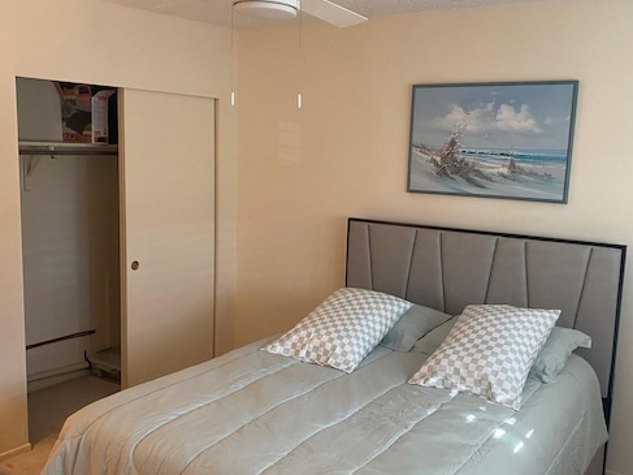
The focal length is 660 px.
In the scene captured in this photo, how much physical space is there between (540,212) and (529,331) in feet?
2.46

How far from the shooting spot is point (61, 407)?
3934 mm

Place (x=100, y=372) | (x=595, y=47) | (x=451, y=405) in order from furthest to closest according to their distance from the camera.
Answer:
(x=100, y=372)
(x=595, y=47)
(x=451, y=405)

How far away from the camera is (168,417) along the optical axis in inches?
93.1

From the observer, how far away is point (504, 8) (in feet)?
10.7

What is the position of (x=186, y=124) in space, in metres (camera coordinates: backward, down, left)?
(-4.04, -0.69, 0.80)

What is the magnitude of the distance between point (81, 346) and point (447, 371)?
2.79 metres

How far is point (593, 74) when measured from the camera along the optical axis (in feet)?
10.2

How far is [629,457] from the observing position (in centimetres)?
317

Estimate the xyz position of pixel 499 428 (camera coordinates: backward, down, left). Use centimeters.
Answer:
(-233, 68, -66)

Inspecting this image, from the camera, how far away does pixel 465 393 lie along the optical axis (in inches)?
104

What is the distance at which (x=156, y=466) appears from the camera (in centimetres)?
214

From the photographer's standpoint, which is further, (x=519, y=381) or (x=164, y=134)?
(x=164, y=134)

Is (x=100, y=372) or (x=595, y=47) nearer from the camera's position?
(x=595, y=47)

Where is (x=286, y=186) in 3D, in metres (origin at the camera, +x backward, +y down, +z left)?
(-4.15, -0.32, 0.19)

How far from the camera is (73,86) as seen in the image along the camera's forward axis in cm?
413

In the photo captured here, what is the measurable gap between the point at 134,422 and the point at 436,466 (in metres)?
1.05

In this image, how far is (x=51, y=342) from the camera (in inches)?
170

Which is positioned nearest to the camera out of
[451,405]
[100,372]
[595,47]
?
[451,405]

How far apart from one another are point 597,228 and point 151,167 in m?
2.46

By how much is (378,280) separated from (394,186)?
540mm

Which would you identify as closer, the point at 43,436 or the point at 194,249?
the point at 43,436

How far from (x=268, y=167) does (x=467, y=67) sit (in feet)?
4.68
